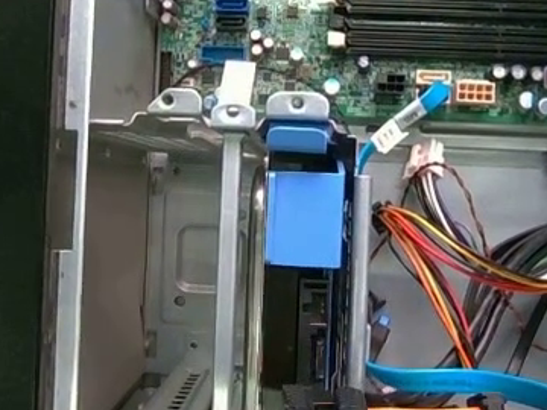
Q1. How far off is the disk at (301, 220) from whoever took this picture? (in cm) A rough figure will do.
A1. 17 cm

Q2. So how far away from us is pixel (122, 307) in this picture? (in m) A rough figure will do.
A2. 0.28 m

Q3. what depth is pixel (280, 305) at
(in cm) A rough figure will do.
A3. 17 cm

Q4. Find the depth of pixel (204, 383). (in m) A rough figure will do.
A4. 0.29 m

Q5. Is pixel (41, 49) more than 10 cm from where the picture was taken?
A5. Yes

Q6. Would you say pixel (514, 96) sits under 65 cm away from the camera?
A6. Yes

